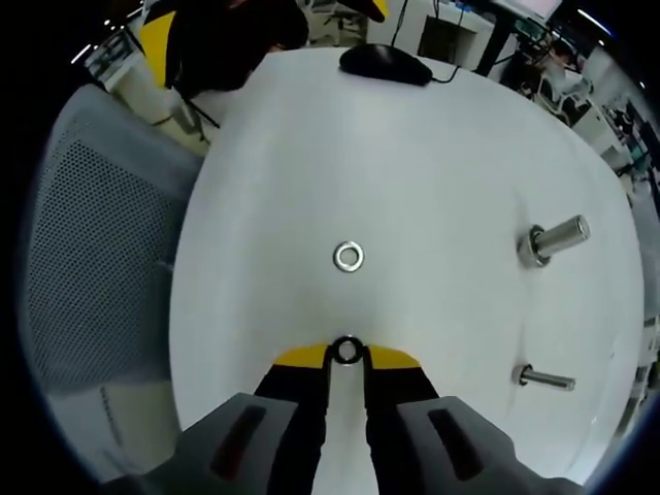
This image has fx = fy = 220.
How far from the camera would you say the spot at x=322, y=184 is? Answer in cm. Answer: The distance between the lens and the spot at x=322, y=184 is 14.9cm.
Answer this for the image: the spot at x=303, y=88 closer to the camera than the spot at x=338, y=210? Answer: No.
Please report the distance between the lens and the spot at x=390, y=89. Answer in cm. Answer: The estimated depth of the spot at x=390, y=89 from the camera is 18.2cm.
